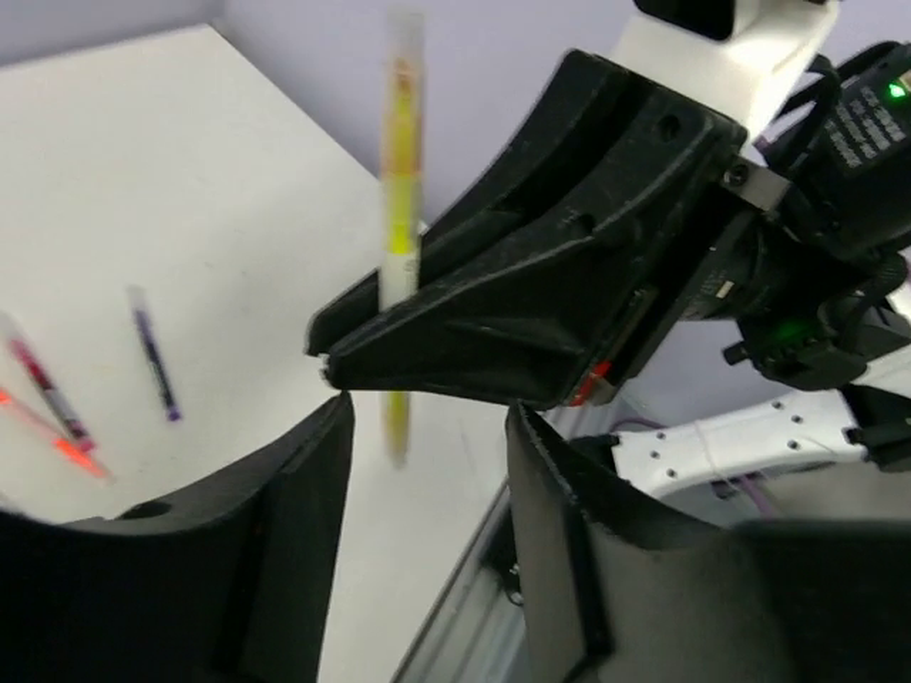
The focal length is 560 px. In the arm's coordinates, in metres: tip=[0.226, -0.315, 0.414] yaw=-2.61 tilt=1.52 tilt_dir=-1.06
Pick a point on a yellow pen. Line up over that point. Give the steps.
Yellow pen: pixel (403, 114)
Where the gripper would land: (200, 630)
Offset right in the image ≈ -0.035 m (measured parallel to the ground, though from here the point appears right of the landing spot)
Offset up in the image ≈ 0.037 m
Image right, in the arm's axes = (cos(yaw), sin(yaw)) = (cos(-2.61), sin(-2.61)) = (-0.862, -0.507)
Image up, in the arm's axes = (-sin(yaw), cos(yaw)) = (0.507, -0.862)
Move = offset right * image right + offset up * image up = -0.035 * (-0.862, -0.507) + 0.037 * (0.507, -0.862) = (0.049, -0.014) m
Goal = tip + move = (0.226, -0.315) + (0.049, -0.014) = (0.275, -0.329) m
Length of the move = sqrt(0.049^2 + (-0.014)^2) = 0.051 m
Lined up to begin with (within 0.02 m)? 0.051 >= 0.02, so no
